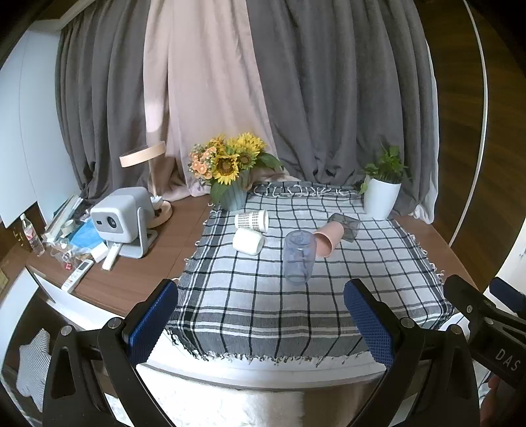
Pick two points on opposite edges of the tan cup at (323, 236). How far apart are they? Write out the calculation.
Physical span ~ 6.6 cm
Endpoints: (315, 230), (336, 245)
Span in pixels = sqrt((336 - 315)**2 + (245 - 230)**2) = 26 px
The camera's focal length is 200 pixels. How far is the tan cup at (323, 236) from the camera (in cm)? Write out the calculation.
Distance = focal length * physical span / span in pixels = 200 * 6.6 / 26 = 50.8 cm
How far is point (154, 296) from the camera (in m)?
0.09
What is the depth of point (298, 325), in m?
0.36
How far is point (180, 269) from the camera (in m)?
0.50
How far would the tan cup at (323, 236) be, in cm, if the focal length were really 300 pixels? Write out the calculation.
Distance = focal length * physical span / span in pixels = 300 * 6.6 / 26 = 76.2 cm
